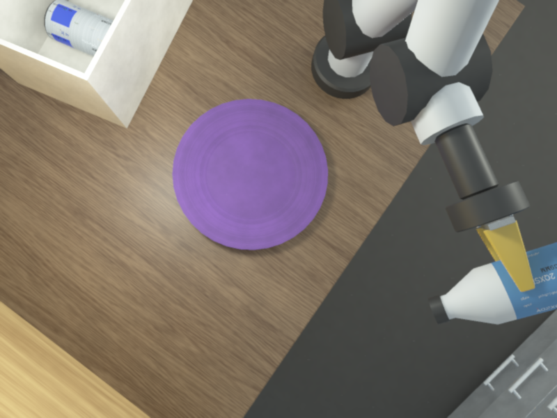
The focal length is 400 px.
What is the distance between the plate at 250,174 and the bottle at 500,292, measured point to point? Roughly is fine.
Around 412mm.
Estimate the camera's range to the bottle at 500,292. Roughly is fine.
Around 403mm.
What's the depth to the plate at 250,174? Roughly is fine.
Around 681mm.
Depth to the point at 221,400, please. Roughly is fine.
Around 622mm.
What's the depth of the can at 76,26 in this frame? Roughly is fine.
Around 638mm.
For this photo, is the point at 163,35 or the point at 481,336 closer to the camera?
The point at 163,35.
What is the depth value of the point at 322,155? Roughly is fine.
Around 680mm.
The point at 85,60 — depth? Roughly is fine.
Around 696mm.
